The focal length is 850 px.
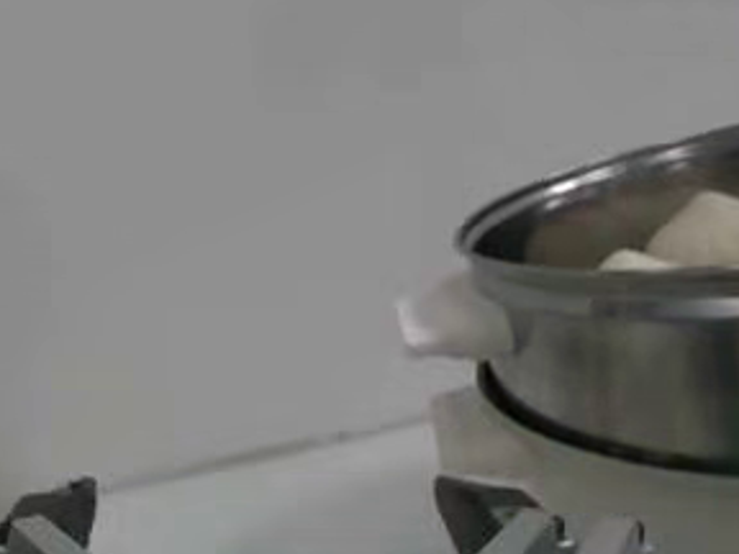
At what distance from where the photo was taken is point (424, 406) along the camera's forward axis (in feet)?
2.505

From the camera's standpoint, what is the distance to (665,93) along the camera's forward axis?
0.735 metres

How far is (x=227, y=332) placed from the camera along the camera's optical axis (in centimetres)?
72.9

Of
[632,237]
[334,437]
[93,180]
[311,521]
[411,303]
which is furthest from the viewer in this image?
[334,437]

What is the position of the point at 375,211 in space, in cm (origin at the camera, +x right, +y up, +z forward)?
(0.2, 5.5, 72.4)

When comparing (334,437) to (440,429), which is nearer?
(440,429)

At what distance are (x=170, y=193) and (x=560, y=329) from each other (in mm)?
448

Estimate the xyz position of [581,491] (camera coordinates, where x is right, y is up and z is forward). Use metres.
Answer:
(0.080, -0.083, 0.345)

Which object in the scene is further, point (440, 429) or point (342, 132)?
point (342, 132)

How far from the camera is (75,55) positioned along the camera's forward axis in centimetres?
66.5

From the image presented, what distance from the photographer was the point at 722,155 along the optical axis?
1.703ft

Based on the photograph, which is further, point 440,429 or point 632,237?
point 632,237

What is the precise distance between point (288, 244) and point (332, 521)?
0.767 ft

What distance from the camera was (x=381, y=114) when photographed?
0.708 meters

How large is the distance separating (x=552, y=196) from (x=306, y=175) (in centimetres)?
27.0

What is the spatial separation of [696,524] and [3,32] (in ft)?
1.985

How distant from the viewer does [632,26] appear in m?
0.720

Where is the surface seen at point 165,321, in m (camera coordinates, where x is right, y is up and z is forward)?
(-0.179, -0.039, 0.720)

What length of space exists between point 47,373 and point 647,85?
0.561 m

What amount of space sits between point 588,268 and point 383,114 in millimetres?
270

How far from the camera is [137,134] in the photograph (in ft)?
2.246

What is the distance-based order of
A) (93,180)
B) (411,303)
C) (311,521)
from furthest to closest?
(93,180) > (311,521) > (411,303)

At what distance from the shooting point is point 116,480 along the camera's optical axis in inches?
29.23
